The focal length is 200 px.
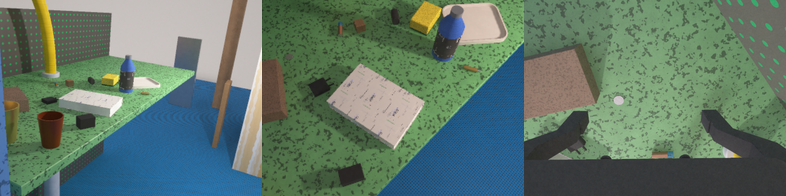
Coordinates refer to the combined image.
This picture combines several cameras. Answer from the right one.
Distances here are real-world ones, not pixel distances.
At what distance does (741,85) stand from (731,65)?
2.02 inches

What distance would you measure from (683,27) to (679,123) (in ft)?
0.663

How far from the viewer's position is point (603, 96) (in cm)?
39.5

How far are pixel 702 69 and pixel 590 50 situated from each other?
0.213m

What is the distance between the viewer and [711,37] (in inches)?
14.25

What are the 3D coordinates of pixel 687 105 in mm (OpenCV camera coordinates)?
(68, 15, 420)

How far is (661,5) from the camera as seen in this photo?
0.331 metres

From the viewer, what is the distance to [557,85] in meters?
0.330

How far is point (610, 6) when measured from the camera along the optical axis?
32.5 cm

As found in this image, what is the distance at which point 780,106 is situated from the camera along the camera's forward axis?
1.445ft

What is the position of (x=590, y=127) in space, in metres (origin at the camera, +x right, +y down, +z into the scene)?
(-0.140, 0.065, 0.426)

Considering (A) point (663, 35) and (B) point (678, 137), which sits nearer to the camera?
(A) point (663, 35)

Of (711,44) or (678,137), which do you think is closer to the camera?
(711,44)

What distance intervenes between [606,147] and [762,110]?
358 millimetres

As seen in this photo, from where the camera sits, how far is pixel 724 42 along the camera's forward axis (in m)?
0.368

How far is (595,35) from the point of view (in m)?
0.343
